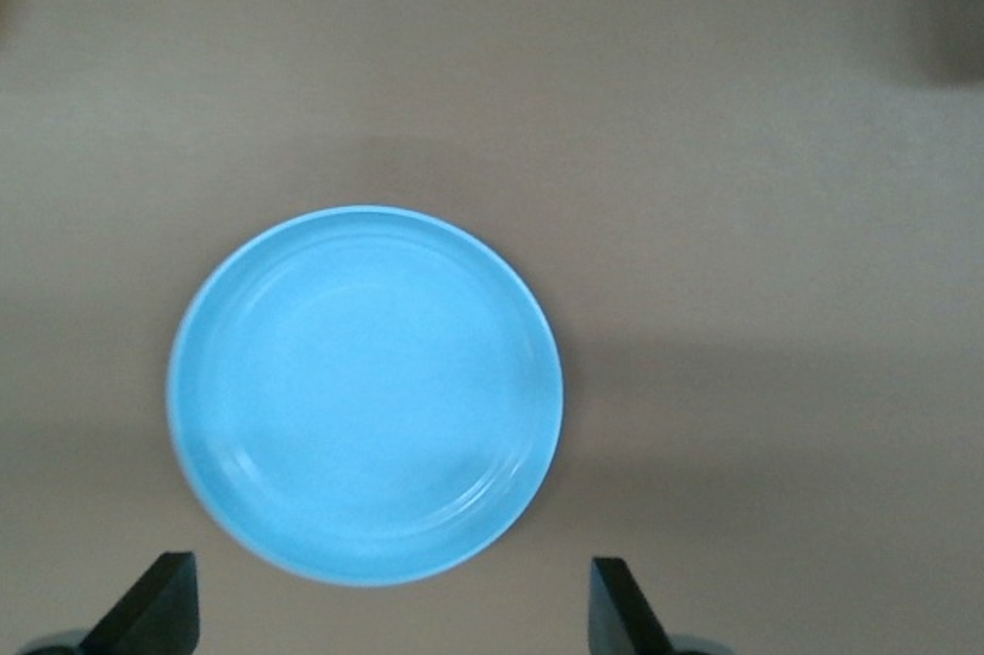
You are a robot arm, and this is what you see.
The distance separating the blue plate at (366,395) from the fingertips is 20 centimetres.
